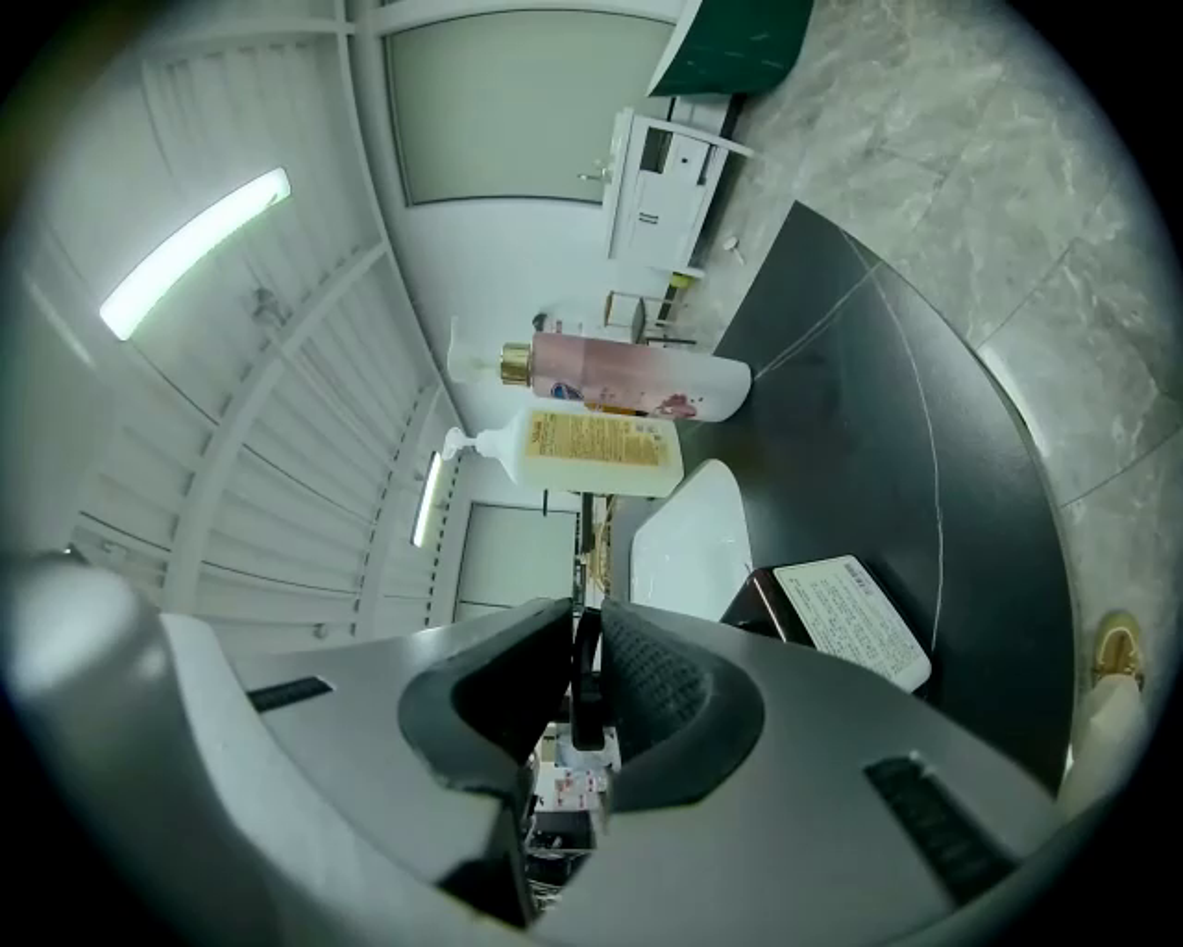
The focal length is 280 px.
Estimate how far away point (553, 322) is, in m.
2.728
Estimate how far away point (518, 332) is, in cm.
297.2
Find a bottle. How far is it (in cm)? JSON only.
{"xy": [658, 383], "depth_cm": 21.2}
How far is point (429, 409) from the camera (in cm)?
324.7
